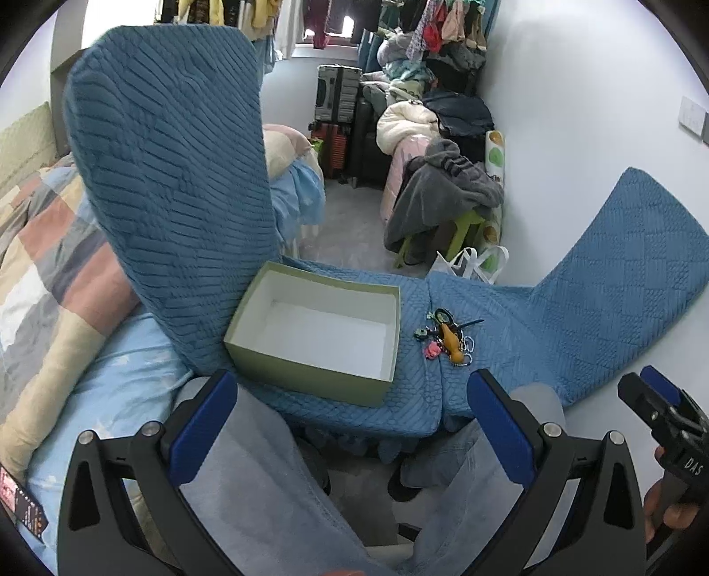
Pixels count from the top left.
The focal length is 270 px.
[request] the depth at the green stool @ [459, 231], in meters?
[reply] About 0.948m.
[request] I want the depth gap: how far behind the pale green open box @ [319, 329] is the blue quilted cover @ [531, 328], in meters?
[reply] About 0.084m.
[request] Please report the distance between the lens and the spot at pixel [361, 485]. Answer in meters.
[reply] About 0.641m.
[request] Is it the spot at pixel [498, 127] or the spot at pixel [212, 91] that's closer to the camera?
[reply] The spot at pixel [212, 91].
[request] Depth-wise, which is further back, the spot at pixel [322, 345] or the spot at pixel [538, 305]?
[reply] The spot at pixel [538, 305].
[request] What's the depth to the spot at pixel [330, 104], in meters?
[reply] About 1.407m.
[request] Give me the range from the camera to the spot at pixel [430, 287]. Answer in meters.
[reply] About 0.616m.
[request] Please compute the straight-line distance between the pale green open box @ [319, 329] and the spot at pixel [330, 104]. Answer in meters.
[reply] About 1.542m.
